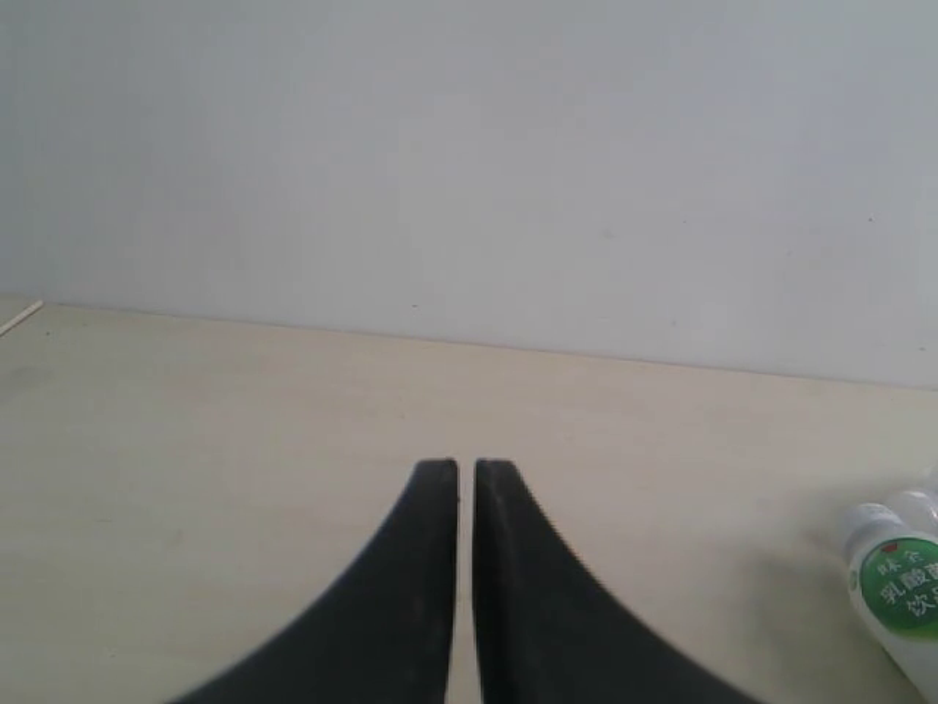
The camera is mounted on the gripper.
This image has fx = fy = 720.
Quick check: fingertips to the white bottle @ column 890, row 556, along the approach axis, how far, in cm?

Close to 21.3 centimetres.

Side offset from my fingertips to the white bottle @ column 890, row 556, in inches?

Best guess: 8.7 inches right.

